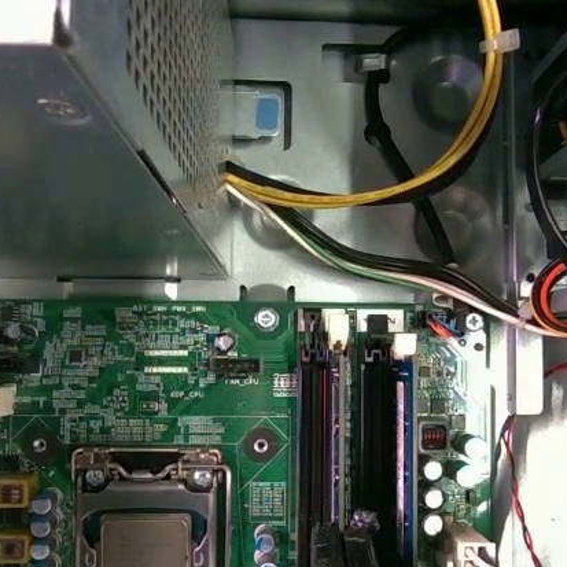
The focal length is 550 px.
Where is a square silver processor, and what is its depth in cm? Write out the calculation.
Pixel: (146, 548)
Edge pixels: (98, 563), (191, 563)
Size in pixels = 191 - 98 = 93 px
True size ≈ 3.1 cm
Depth = focal length · true size / size in pixels = 550 · 3.1 / 93 = 18.3 cm
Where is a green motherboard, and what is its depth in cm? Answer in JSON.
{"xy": [84, 460], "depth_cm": 18.2}
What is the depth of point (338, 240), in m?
0.199
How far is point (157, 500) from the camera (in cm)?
18.1
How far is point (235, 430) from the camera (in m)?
0.187
